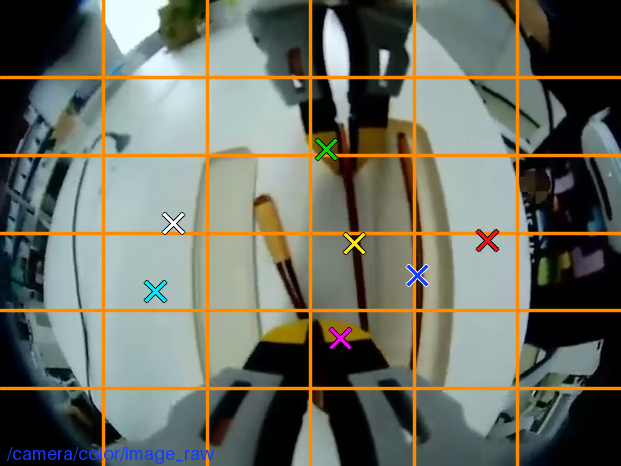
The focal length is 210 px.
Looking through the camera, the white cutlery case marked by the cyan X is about 0.14 m away.
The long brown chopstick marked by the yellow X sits 0.14 m from the camera.
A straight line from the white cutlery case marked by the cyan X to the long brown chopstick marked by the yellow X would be 0.18 m long.
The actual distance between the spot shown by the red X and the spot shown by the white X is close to 0.29 m.
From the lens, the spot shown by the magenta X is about 0.08 m away.
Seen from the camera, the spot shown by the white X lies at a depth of 0.16 m.
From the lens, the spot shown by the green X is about 0.13 m away.
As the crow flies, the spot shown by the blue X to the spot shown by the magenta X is 0.08 m.
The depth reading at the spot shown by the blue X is 0.13 m.
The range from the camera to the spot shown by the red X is 0.14 m.
